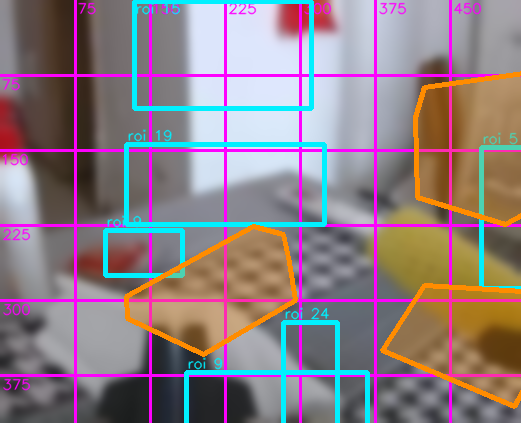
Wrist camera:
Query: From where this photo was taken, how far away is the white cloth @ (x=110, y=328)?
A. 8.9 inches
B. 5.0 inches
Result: B.
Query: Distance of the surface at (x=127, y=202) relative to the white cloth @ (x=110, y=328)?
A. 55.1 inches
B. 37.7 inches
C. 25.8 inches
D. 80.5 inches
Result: D.
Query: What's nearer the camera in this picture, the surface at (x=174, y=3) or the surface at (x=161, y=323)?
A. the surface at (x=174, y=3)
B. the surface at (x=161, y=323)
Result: B.
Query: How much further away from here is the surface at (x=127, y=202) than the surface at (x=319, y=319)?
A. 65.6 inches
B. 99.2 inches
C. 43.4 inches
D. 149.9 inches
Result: A.
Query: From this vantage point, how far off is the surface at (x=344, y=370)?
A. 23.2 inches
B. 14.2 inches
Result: B.
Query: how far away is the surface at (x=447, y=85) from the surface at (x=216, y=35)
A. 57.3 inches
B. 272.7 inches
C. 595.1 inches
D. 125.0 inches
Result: A.
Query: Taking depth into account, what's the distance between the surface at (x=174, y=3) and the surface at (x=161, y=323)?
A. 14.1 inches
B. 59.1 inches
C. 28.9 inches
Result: B.
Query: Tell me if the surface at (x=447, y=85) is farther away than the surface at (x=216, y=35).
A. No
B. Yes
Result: B.
